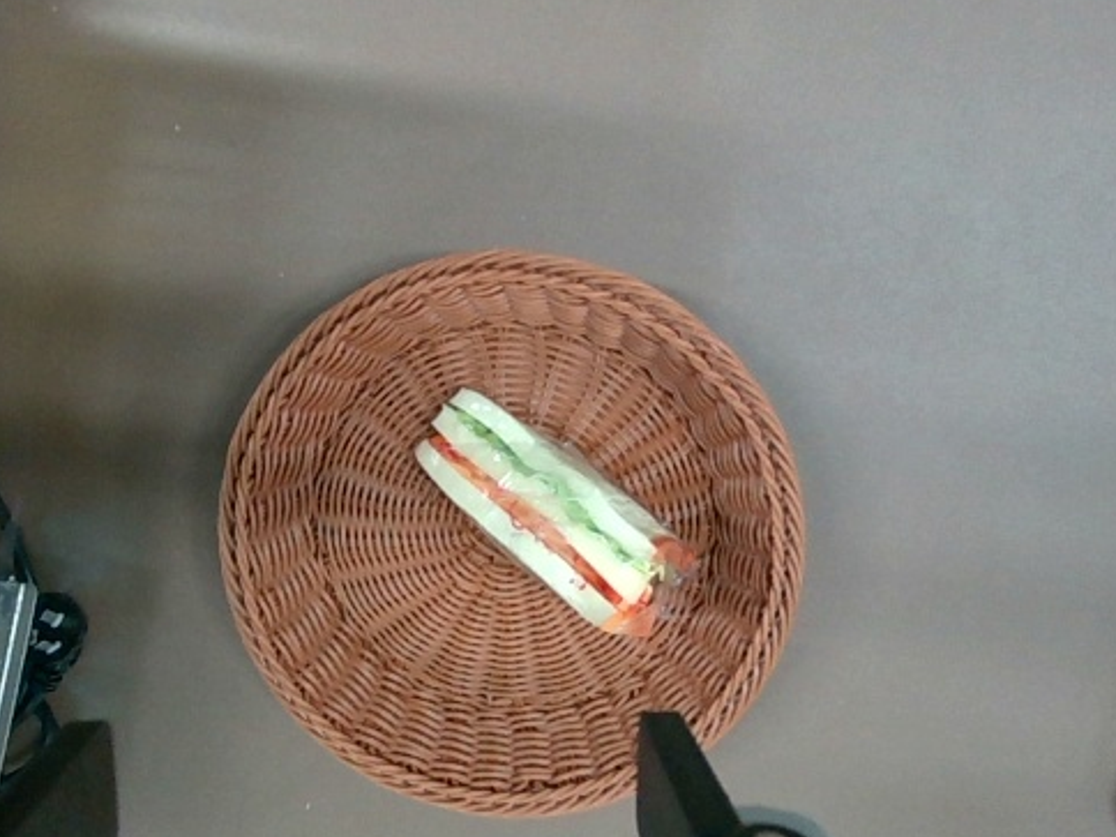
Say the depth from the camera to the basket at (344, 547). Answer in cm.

49.2cm

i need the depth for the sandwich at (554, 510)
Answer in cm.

39.3cm

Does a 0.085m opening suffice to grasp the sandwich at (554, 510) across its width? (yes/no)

yes

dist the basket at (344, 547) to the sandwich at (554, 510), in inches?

6.0in

